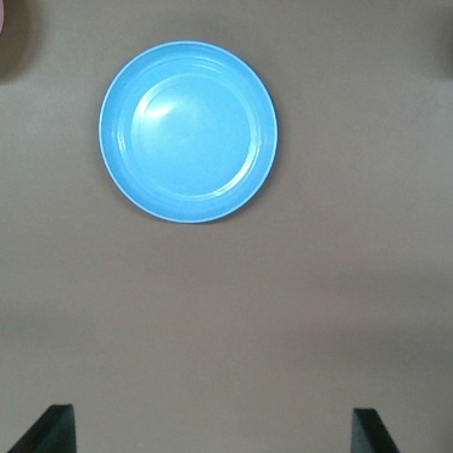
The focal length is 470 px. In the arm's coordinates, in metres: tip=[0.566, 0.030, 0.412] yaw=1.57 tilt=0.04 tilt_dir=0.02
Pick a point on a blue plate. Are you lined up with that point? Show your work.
Blue plate: at (188, 115)
Spot straight below the gripper: (236, 245)
Gap right in the image ≈ -0.052 m
Gap up in the image ≈ 0.153 m
Image right, in the arm's axes = (cos(yaw), sin(yaw)) = (cos(1.57), sin(1.57)) = (0.001, 1.000)
Image up, in the arm's axes = (-sin(yaw), cos(yaw)) = (-1.000, 0.001)
Move = gap right × image right + gap up × image up = -0.052 × (0.001, 1.000) + 0.153 × (-1.000, 0.001) = (-0.153, -0.052) m
Target = tip + move = (0.566, 0.030) + (-0.153, -0.052) = (0.413, -0.022) m
Distance to move = √((-0.153)² + (-0.052)²) = 0.162 m
Lined up (within 0.02 m)? 0.162 ≥ 0.02, so no
